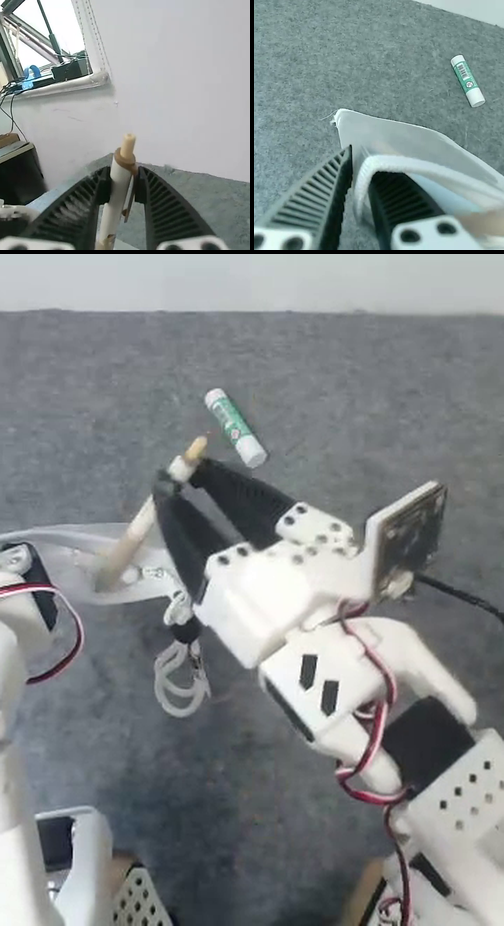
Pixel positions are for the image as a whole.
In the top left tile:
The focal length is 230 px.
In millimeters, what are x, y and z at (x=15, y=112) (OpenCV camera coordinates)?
(-546, -64, 1216)

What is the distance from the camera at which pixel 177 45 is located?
1.604ft

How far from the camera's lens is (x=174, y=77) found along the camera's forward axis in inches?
20.84

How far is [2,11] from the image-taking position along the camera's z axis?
122.8 cm

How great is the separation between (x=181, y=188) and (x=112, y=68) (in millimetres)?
360

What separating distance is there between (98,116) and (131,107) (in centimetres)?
16.3

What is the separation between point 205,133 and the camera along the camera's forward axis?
21.30 inches

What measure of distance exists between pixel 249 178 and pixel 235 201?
8.4 cm

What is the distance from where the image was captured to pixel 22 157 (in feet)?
4.471

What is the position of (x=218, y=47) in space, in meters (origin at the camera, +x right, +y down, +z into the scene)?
(0.177, -0.146, 0.437)

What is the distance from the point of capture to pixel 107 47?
0.619m

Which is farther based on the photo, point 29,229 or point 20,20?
point 20,20

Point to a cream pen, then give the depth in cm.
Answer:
(116, 200), 12.6 cm

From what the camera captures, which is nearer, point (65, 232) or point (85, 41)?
point (65, 232)

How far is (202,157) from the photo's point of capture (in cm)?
57.5

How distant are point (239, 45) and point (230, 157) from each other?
248mm

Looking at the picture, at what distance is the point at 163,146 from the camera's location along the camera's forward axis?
648 millimetres

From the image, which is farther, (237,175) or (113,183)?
(237,175)
